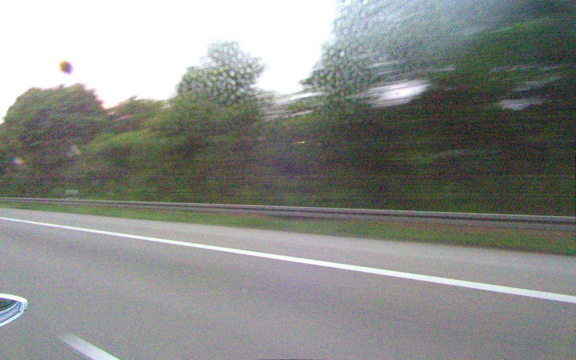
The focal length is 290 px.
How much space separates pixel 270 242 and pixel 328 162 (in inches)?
282

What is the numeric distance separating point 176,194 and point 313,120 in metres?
9.86

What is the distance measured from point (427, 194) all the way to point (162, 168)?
16.9 meters

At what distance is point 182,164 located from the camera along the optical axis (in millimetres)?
18977

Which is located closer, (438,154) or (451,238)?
(451,238)

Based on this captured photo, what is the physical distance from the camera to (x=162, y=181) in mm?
20326

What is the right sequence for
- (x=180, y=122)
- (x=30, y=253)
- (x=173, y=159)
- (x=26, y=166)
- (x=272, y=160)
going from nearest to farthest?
(x=30, y=253)
(x=272, y=160)
(x=180, y=122)
(x=173, y=159)
(x=26, y=166)

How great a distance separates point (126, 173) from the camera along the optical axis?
25.2 m

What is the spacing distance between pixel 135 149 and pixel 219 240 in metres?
19.4

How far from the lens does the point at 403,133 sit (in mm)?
13837

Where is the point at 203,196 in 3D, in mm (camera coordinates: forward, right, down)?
(18879, -5439, 687)

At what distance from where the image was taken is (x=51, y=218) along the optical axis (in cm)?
1458

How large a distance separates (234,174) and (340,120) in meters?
6.77

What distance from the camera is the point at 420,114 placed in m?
11.8

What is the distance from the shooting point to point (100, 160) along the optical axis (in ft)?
82.2

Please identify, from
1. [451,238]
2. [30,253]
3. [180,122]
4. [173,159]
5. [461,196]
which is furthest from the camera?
[173,159]

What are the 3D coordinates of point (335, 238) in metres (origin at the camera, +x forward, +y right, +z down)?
(8.48, 1.35, 1.45)

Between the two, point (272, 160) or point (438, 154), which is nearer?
point (438, 154)

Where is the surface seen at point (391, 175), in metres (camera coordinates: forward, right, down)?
(12.61, 4.41, -0.42)

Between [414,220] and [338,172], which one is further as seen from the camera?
[338,172]

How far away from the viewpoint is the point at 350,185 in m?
13.2

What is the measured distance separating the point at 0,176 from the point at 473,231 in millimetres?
52049

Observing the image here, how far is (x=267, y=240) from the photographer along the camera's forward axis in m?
8.18
